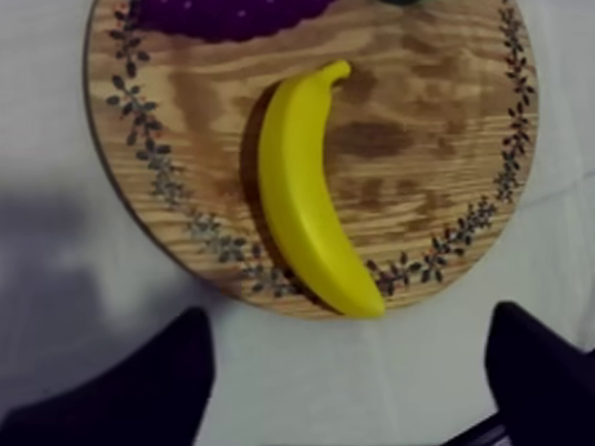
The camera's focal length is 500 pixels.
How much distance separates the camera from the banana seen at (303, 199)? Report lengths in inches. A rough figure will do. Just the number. 10
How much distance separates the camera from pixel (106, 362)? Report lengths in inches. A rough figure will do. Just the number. 10
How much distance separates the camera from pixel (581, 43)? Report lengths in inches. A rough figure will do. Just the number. 16
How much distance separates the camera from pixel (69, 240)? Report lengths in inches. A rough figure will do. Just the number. 10
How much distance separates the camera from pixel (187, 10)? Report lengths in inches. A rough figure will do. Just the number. 10
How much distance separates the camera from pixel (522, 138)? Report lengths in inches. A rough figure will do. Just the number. 14
